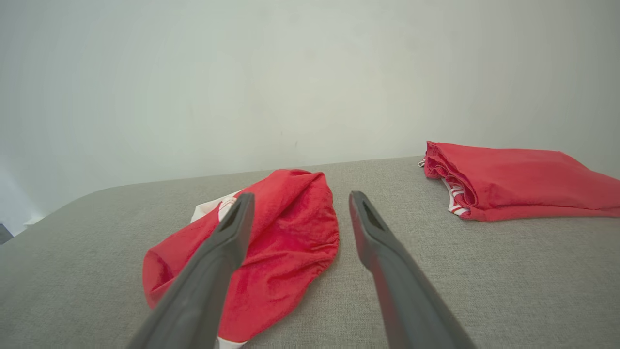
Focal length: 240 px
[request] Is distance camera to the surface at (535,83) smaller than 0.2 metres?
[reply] No.
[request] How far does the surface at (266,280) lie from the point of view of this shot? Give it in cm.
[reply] 19.7 centimetres, roughly.
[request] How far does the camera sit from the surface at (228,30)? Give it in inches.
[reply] Maybe 21.3 inches.
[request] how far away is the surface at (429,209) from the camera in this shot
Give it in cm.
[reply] About 28.6 centimetres.
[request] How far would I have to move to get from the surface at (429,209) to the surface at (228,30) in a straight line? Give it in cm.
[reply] Around 57.6 centimetres, point to point.
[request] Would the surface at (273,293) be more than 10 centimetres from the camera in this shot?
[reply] Yes.
